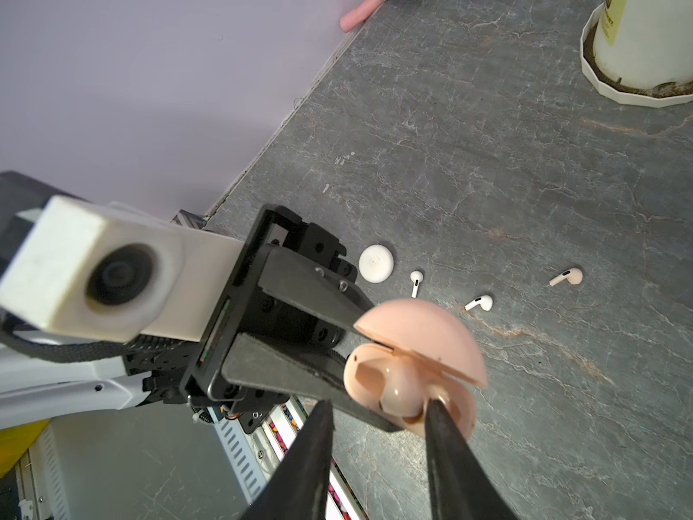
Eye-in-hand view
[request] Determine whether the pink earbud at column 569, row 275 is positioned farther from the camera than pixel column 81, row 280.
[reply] Yes.
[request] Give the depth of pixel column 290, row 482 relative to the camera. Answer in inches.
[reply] 2.7 in.
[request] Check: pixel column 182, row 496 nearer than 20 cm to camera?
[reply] No.
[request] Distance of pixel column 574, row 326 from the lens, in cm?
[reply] 29.3 cm.
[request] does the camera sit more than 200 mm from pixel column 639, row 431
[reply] Yes.
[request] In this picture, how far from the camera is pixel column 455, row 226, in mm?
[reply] 373 mm.
